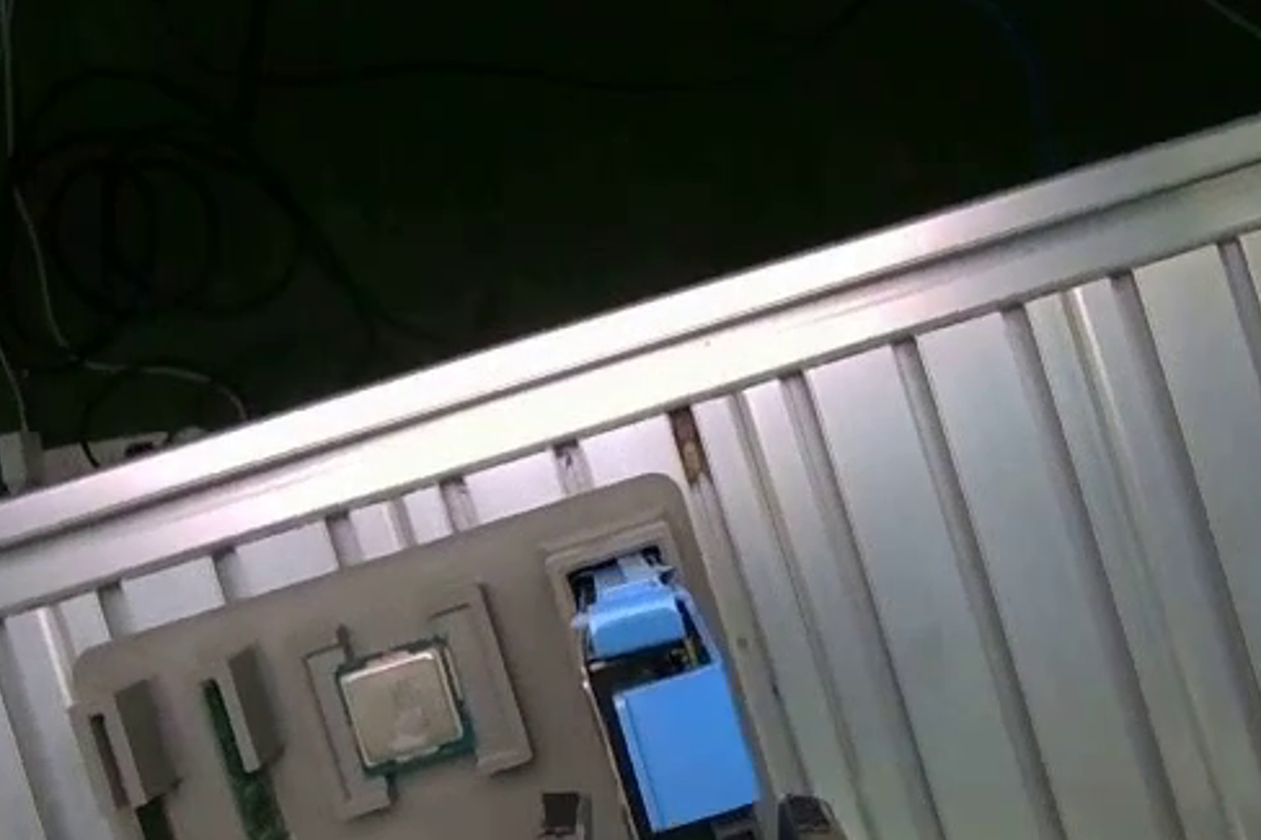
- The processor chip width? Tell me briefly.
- Approximately 3.3 cm.
